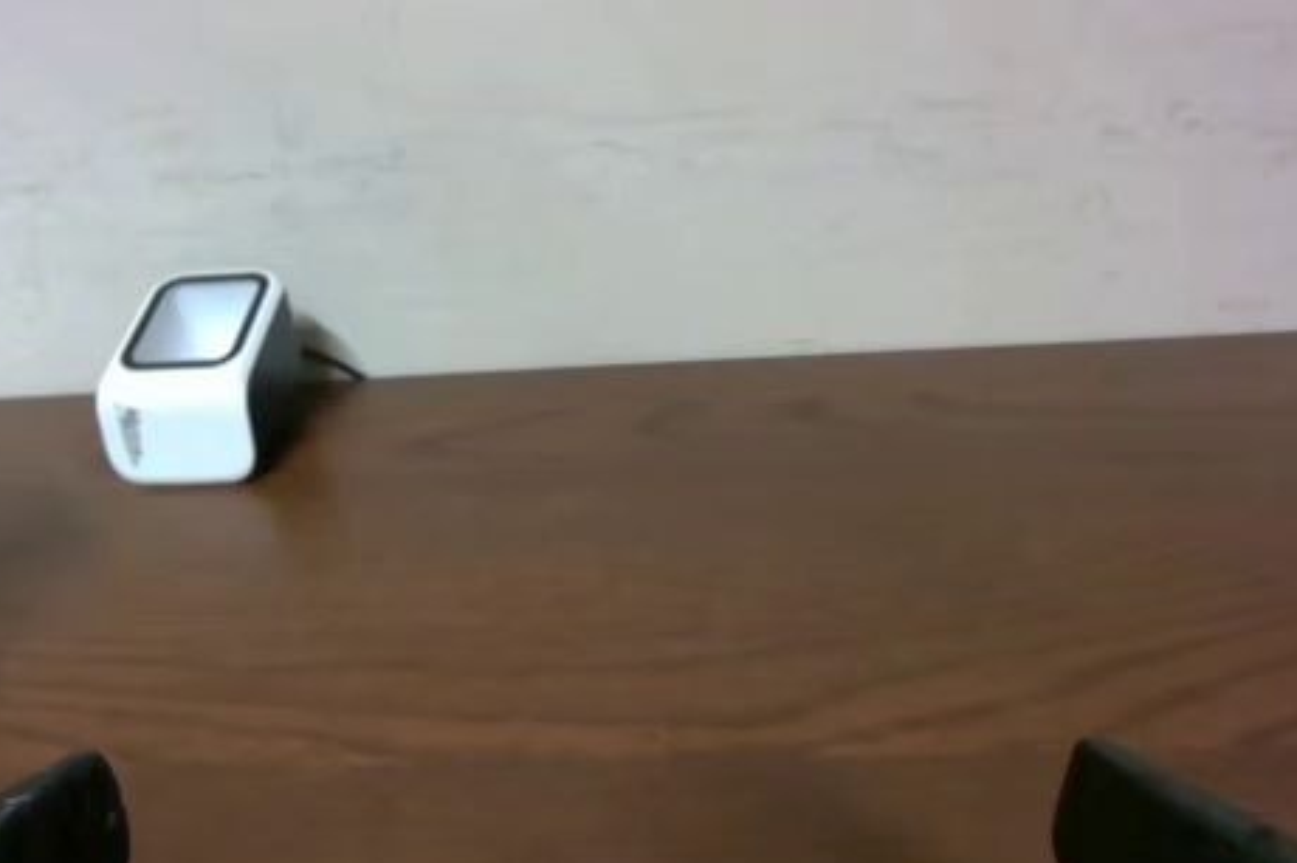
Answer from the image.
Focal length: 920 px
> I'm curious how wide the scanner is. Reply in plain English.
Something like 105 mm.
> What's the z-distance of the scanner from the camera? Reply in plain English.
Approximately 479 mm.
